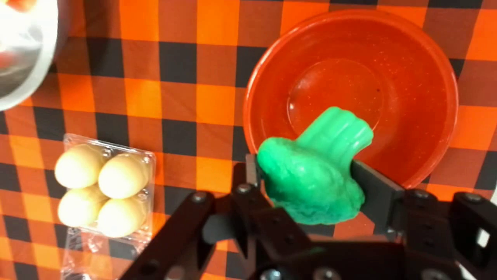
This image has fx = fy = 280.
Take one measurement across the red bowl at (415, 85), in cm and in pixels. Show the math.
True span ≈ 15.5 cm
Edges: (255, 67), (457, 113)
Span in pixels = √((457 - 255)² + (113 - 67)²) = 207 px
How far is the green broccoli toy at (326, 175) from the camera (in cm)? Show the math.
True span ≈ 4.8 cm
Edges: (304, 131), (348, 219)
Span in pixels = √((348 - 304)² + (219 - 131)²) = 98 px
Distance = focal length · true span / span in pixels = 280 · 4.8 / 98 = 13.7 cm
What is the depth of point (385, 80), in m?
0.26
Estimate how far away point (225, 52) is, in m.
0.28
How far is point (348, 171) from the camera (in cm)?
14.8
